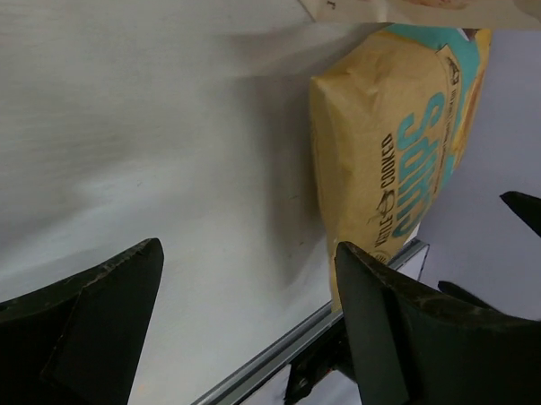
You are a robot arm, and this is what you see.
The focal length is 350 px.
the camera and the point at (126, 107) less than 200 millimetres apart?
Yes

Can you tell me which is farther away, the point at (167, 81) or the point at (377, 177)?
The point at (377, 177)

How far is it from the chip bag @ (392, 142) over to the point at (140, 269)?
167 millimetres

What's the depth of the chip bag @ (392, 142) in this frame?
220 millimetres

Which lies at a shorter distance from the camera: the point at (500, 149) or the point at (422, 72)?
The point at (422, 72)

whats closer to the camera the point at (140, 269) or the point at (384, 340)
The point at (384, 340)

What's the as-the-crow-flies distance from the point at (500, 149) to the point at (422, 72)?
396 millimetres

